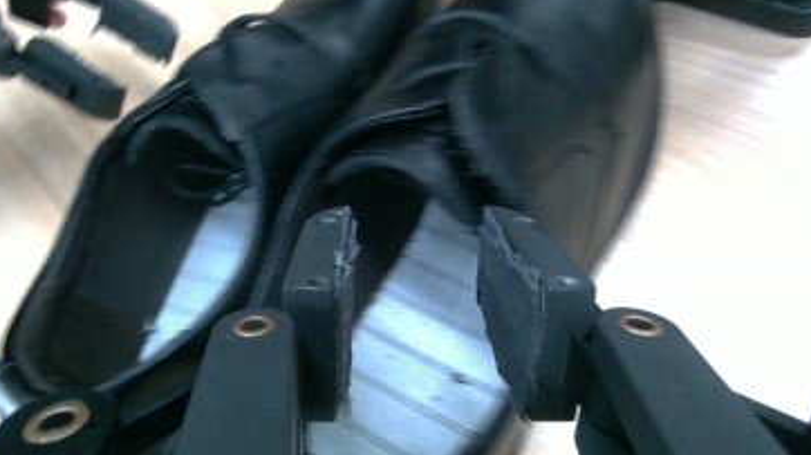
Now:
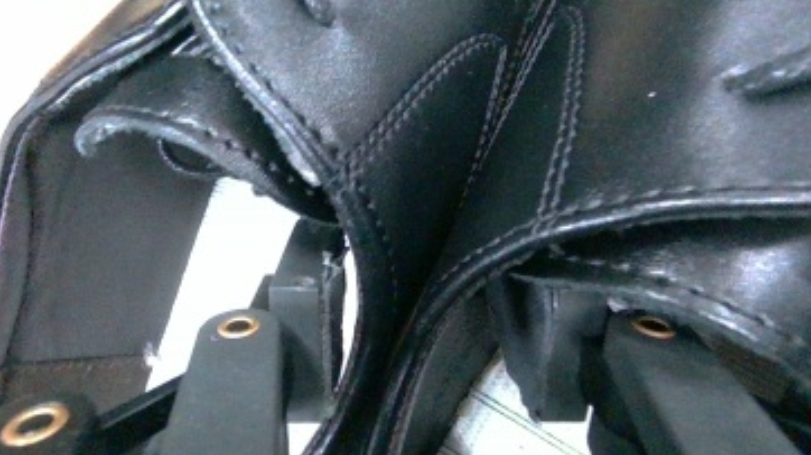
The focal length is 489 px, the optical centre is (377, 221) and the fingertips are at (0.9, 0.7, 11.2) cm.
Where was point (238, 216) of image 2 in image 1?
[214, 251]
